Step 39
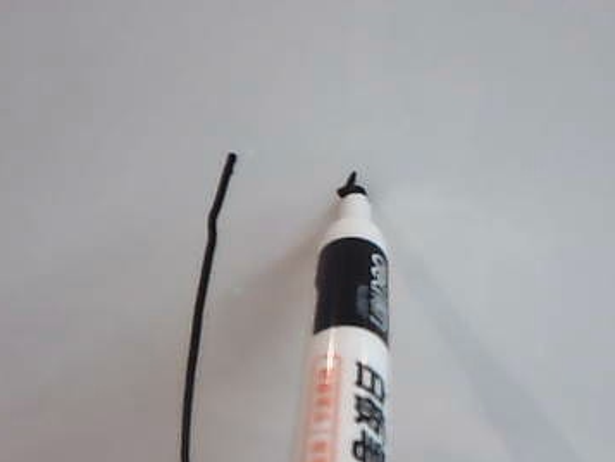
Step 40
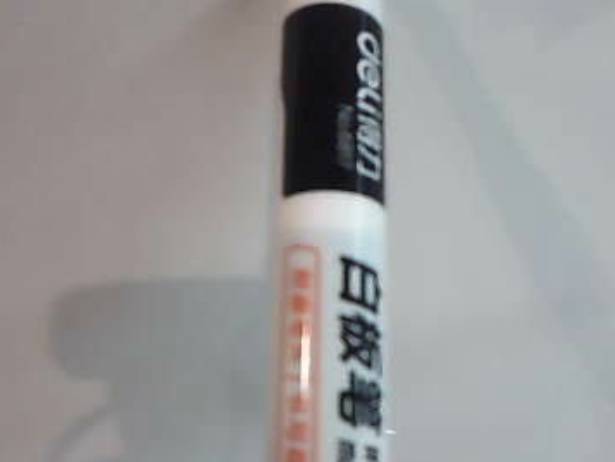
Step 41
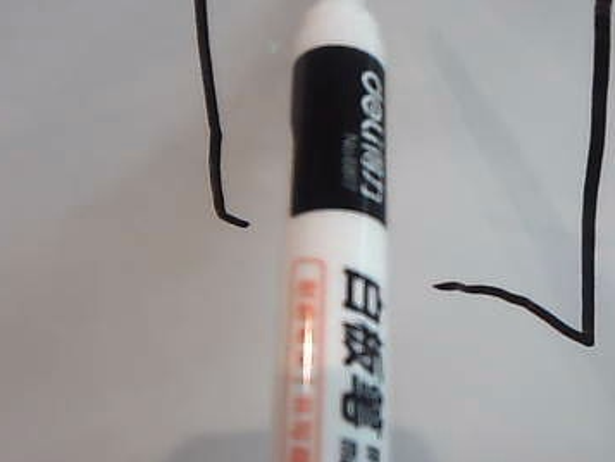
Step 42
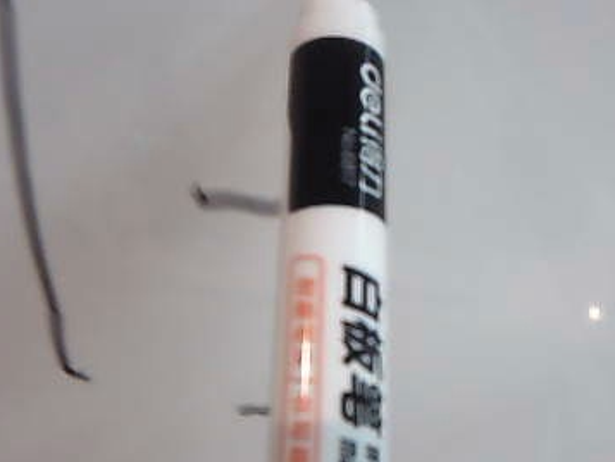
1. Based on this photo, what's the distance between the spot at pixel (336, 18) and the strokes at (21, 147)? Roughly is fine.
roughly 12 centimetres
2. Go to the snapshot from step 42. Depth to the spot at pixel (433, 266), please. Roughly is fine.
The spot at pixel (433, 266) sits about 20 centimetres away.
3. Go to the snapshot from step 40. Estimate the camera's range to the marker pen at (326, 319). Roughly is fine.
Estimated at 10 centimetres.
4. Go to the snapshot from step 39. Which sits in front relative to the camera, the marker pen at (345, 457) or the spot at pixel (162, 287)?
Looks like the marker pen at (345, 457).
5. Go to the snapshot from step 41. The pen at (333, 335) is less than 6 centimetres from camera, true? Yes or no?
No
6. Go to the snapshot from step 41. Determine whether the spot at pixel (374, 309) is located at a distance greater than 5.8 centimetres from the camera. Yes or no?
Yes
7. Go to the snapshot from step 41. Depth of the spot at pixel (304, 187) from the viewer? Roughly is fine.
Close to 10 centimetres.
